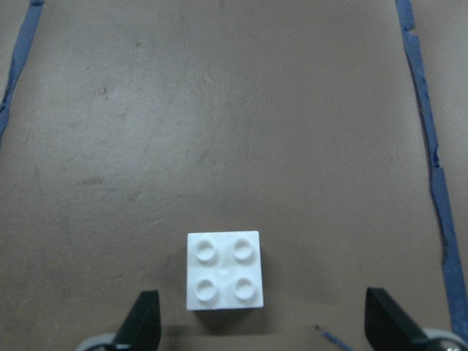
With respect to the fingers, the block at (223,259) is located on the left.
